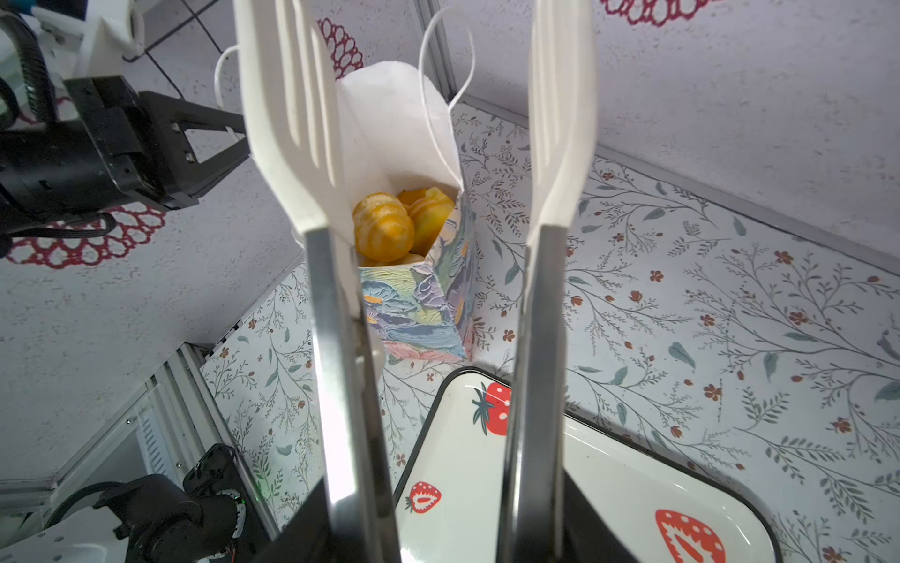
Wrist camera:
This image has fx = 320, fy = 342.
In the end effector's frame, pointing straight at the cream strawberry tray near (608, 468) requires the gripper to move down.
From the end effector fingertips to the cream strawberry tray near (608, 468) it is 34.8 cm.
